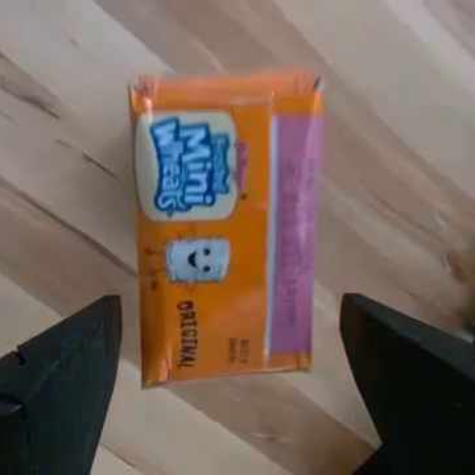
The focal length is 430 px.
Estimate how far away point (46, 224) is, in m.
0.215
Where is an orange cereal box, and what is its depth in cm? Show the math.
Location: (224, 226)
Opposite edges: (225, 76), (238, 374)
Apparent size = sqrt((238 - 225)**2 + (374 - 76)**2) = 298 px
Physical size ~ 6.8 cm
Distance = focal length * physical size / apparent size = 430 * 6.8 / 298 = 9.8 cm
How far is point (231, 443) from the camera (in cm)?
25.2
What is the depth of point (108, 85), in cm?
20.1
